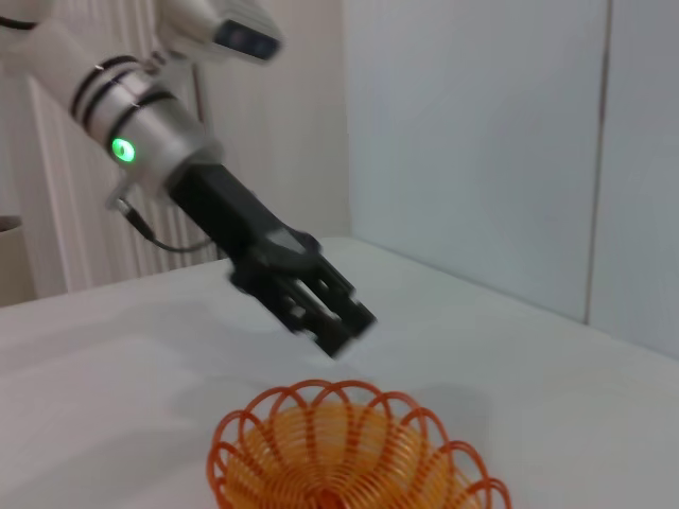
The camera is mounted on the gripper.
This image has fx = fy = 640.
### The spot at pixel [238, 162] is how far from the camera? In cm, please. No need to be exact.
132

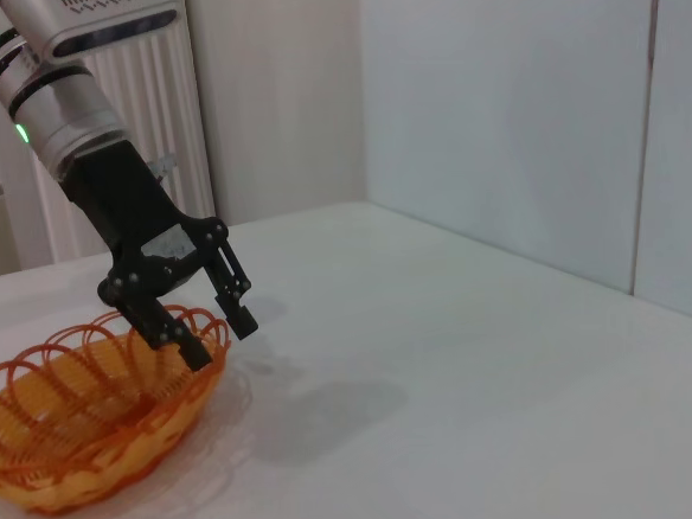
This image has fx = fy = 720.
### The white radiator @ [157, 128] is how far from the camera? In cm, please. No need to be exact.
153

